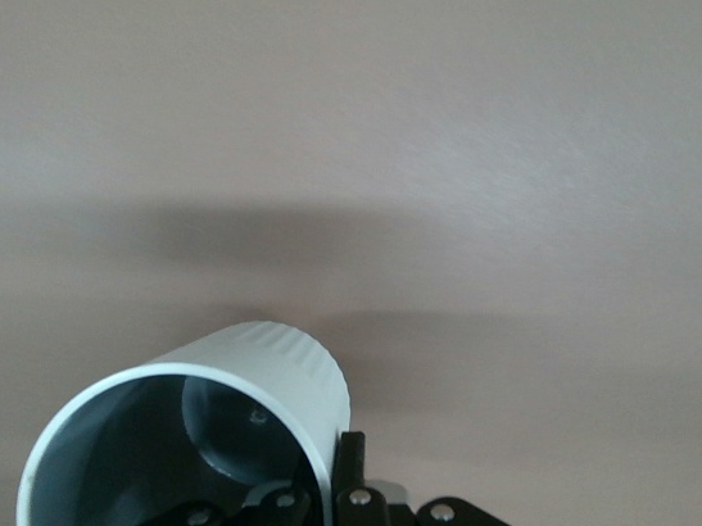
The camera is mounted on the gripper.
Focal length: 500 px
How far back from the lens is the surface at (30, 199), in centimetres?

25.6 centimetres, roughly.

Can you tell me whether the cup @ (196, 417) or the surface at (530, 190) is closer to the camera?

The cup @ (196, 417) is nearer.

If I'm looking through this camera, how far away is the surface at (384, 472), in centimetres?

I'd estimate 26.2 centimetres.

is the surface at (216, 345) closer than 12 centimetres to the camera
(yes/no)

No.

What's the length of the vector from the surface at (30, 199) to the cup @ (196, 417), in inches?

Approximately 5.8 inches.

